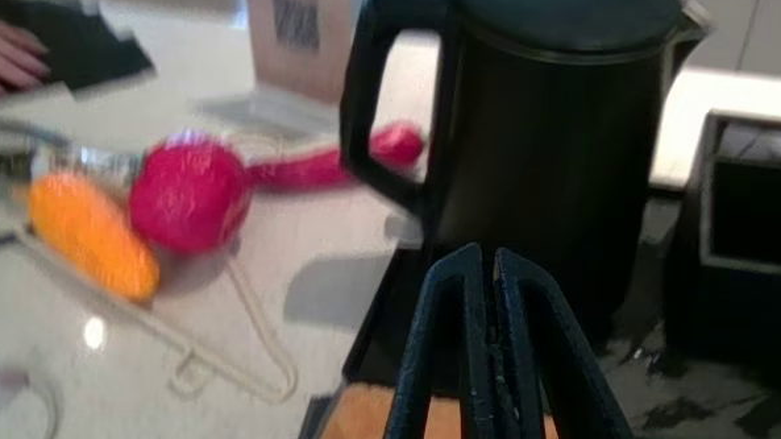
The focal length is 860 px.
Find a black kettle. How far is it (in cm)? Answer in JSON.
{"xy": [568, 33], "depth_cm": 41.8}
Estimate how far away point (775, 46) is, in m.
1.922
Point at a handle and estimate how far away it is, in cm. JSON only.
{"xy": [404, 7], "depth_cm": 44.7}
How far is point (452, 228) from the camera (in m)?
0.513
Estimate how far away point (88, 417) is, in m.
0.478
